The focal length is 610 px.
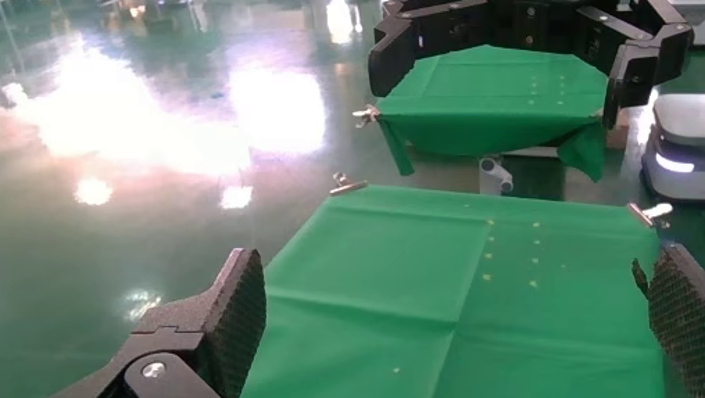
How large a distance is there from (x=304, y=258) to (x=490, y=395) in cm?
37.7

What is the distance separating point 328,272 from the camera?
921 millimetres

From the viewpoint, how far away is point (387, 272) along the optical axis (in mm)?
915

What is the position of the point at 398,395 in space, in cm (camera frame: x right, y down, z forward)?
(5.6, 23.5, 70.4)

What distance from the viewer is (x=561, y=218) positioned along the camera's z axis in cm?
102.5

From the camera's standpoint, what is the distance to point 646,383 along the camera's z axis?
2.298 feet

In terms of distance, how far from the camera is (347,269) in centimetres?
92.4

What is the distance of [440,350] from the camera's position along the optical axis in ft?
2.520

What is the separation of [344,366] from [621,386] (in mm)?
343

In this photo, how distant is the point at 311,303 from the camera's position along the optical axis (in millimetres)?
859

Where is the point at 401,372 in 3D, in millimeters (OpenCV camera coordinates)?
(62, 216, 739)

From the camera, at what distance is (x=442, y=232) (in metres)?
1.004

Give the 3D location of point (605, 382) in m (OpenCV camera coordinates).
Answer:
(0.314, 0.227, 0.707)

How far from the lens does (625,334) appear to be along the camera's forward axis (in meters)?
0.774
